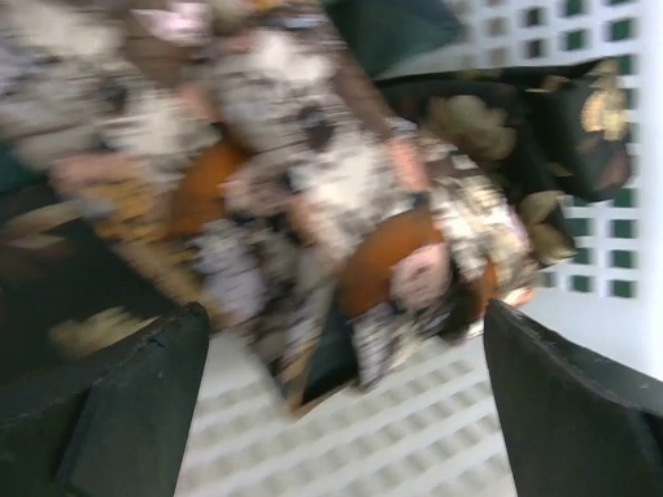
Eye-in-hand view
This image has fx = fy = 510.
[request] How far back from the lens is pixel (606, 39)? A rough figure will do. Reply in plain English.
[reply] It's 151 mm away.
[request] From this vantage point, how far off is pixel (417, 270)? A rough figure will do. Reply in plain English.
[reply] About 133 mm from the camera.
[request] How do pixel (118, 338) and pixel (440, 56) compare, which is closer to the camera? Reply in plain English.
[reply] Pixel (118, 338) is the nearer one.
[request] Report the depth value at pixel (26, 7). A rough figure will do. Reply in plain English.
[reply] The camera is 125 mm from pixel (26, 7).
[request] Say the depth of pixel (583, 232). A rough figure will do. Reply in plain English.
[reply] Around 169 mm.
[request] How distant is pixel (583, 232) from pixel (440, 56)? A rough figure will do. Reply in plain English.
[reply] The distance is about 80 mm.
